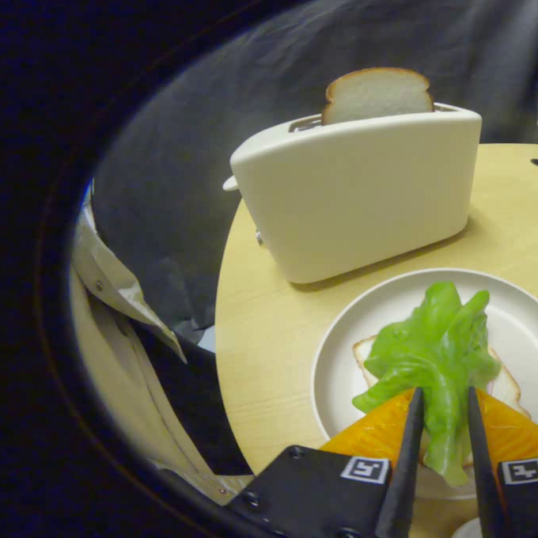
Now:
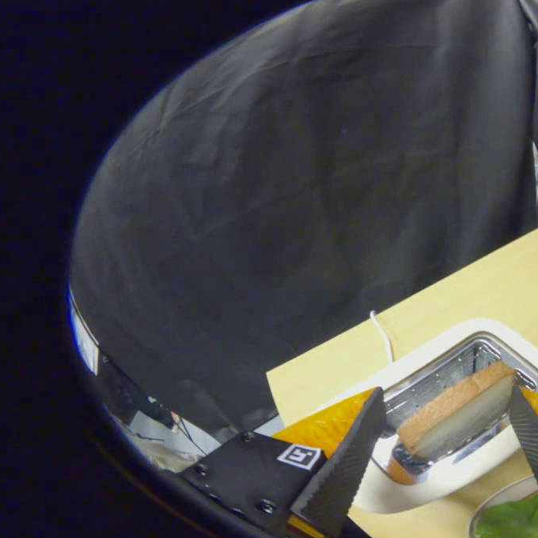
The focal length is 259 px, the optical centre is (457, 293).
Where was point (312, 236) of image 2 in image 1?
hidden
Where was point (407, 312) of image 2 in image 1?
hidden
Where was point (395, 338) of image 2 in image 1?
hidden
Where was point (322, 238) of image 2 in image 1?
hidden
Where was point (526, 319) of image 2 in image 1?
[489, 178]
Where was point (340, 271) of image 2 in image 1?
hidden
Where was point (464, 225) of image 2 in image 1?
hidden
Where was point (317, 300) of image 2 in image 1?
hidden
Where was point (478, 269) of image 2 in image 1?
hidden
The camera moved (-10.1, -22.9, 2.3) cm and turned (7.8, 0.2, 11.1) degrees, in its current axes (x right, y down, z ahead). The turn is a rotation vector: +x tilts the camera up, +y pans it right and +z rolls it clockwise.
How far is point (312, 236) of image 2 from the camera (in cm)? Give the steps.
In image 1: hidden, so can't triangulate
Depth ~ 49.4 cm
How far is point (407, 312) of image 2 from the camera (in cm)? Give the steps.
In image 1: hidden, so can't triangulate
Depth ~ 44.2 cm
